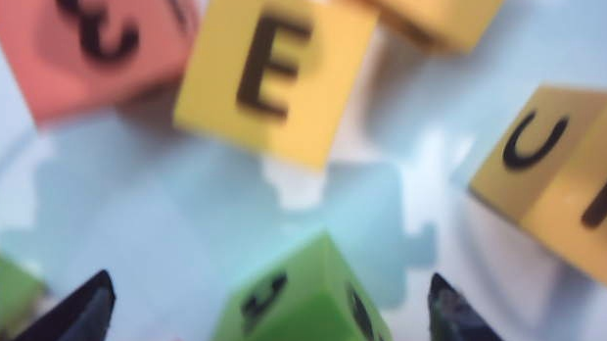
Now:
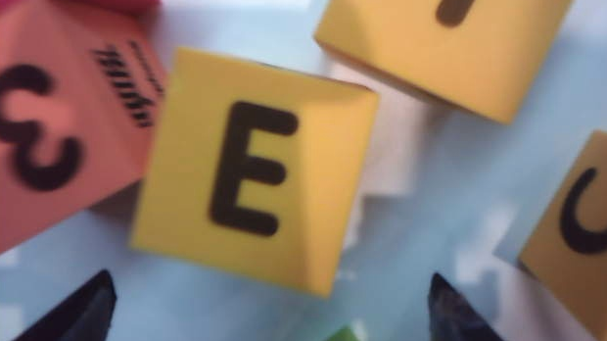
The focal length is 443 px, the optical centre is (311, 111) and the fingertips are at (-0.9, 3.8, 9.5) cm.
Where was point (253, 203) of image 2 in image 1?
[271, 89]
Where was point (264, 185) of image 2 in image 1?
[282, 75]
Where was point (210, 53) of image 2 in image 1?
out of view
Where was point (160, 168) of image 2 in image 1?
[201, 55]
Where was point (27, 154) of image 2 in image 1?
[92, 33]
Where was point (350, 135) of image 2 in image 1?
[351, 43]
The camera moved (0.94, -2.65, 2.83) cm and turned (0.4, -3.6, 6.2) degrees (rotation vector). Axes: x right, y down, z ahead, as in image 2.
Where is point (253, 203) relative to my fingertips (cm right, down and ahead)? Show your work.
Same point in image 1: (271, 89)
Lens distortion: small
Corrected for the turn = (271, 89) rotated by (-0.4, 3.6, -6.2) degrees = (297, 95)
Disparity in y = 95 − 203 = -108 px
Pixels from centre = 95 − 111 = -16 px
Depth = (focal length × move down − pixels from centre × move ahead) ÷ disparity = (443 × (-2.65) − (-16) × 2.83) ÷ (-108) = (-1173.95 − (-45.28)) ÷ (-108) = -1128.67 ÷ (-108) = 10.5 cm
Right of the camera = (x − centre x) × depth ÷ focal length = (253 − 311) × 10.5 ÷ 443 = -1.4 cm
Down from the camera = (y − centre y) × depth ÷ focal length = (203 − 111) × 10.5 ÷ 443 = 2.2 cm
Offset = (right, down, depth) − fingertips = (-1.4, 2.2, 10.5) − (-0.9, 3.8, 9.5) = (-0.5, -1.6, 1.0) cm
Between the fingers? no
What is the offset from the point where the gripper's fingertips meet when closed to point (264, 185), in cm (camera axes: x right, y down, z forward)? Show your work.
Same point in image 1: (282, 75)
Lens distortion: small
Corrected for the turn = (282, 75) rotated by (-0.4, 3.6, -6.2) degrees = (306, 80)
Disparity in y = 80 − 185 = -105 px
Pixels from centre = 80 − 111 = -31 px
Depth = (focal length × move down − pixels from centre × move ahead) ÷ disparity = (443 × (-2.65) − (-31) × 2.83) ÷ (-105) = (-1173.95 − (-87.73)) ÷ (-105) = -1086.22 ÷ (-105) = 10.3 cm
Right of the camera = (x − centre x) × depth ÷ focal length = (264 − 311) × 10.3 ÷ 443 = -1.1 cm
Down from the camera = (y − centre y) × depth ÷ focal length = (185 − 111) × 10.3 ÷ 443 = 1.7 cm
Offset = (right, down, depth) − fingertips = (-1.1, 1.7, 10.3) − (-0.9, 3.8, 9.5) = (-0.2, -2.1, 0.8) cm
Between the fingers? no
